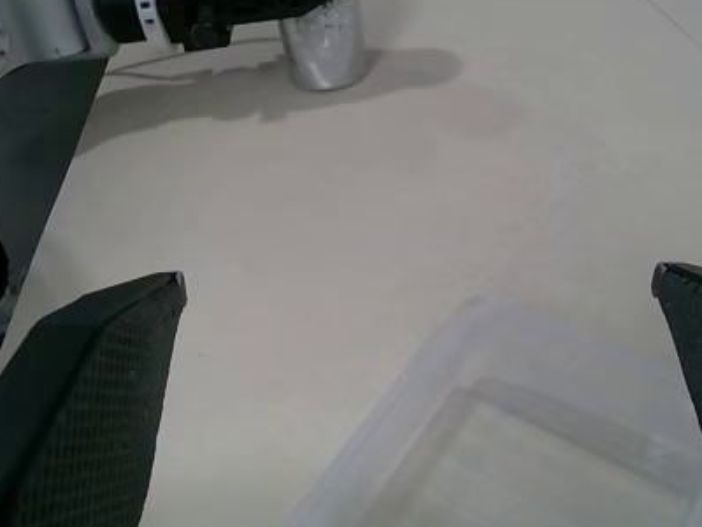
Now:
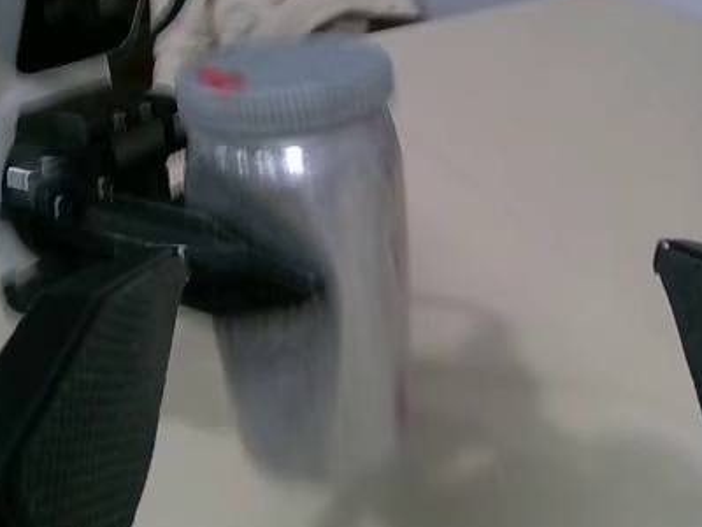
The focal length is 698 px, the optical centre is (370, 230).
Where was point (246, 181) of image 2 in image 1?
moved
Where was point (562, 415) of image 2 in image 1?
[671, 214]
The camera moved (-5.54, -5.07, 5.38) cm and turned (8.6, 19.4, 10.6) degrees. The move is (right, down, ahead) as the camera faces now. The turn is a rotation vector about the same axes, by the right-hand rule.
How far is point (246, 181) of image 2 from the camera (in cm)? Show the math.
In image 1: it moved, so can't triangulate
Depth by eye ≈ 15.9 cm
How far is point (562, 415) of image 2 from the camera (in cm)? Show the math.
In image 1: (671, 214)
Lens distortion: small
Without the rotation = (671, 214) rotated by (-8.6, -19.4, -10.6) degrees = (421, 287)
Disparity in x = 421 - 562 = -141 px
Pixels from centre = 421 - 370 = 51 px
Depth = (focal length · move right - pixels from centre · move ahead) / disparity = (698 · (-5.54) - 51 · 5.38) / (-141) = (-3866.92 - 274.38) / (-141) = -4141.3 / (-141) = 29.4 cm
